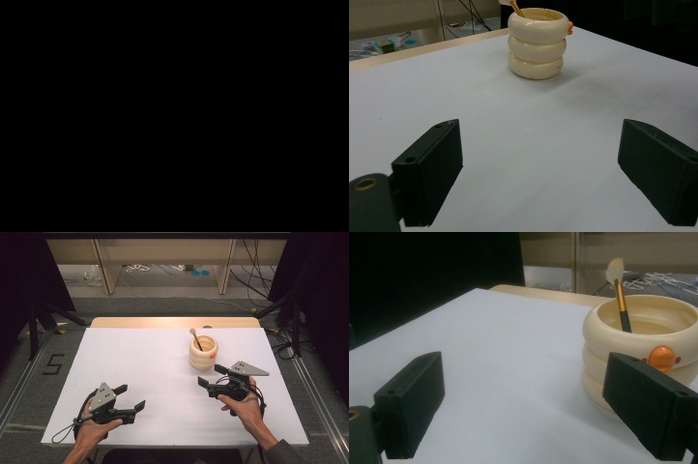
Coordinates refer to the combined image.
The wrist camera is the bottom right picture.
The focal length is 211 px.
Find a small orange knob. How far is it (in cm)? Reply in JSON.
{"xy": [662, 357], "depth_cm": 16.1}
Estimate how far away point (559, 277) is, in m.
1.738
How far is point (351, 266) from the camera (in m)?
0.782
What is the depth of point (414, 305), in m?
1.023
